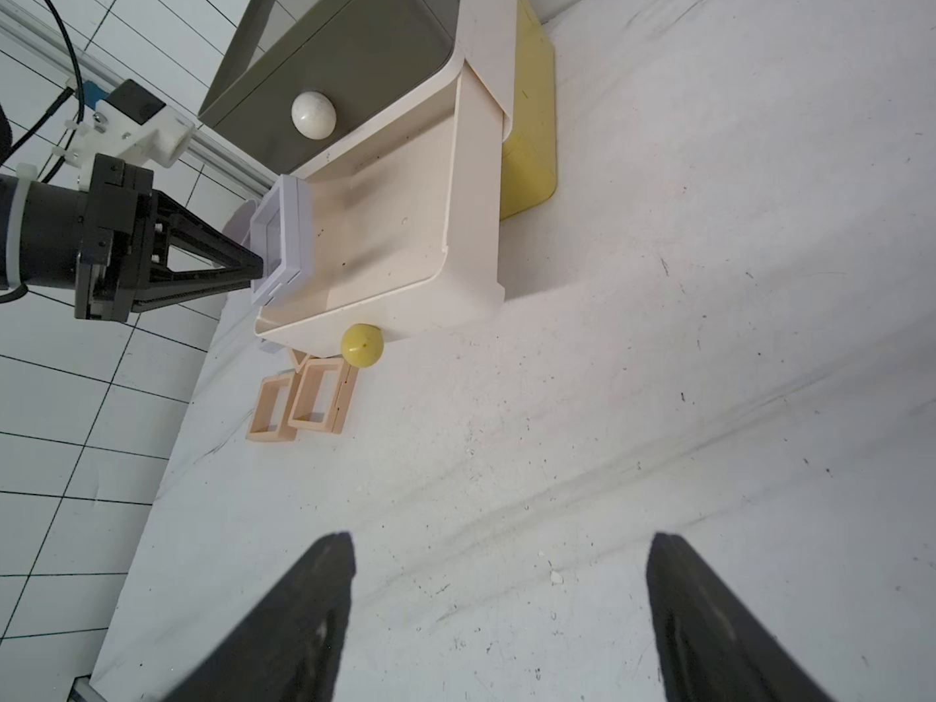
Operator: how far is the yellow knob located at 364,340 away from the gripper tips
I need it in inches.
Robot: 8.9 inches
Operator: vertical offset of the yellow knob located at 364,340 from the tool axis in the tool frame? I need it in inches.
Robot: down: 2.6 inches
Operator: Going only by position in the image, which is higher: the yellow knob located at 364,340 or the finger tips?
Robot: the yellow knob located at 364,340
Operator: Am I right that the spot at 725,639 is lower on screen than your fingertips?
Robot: yes
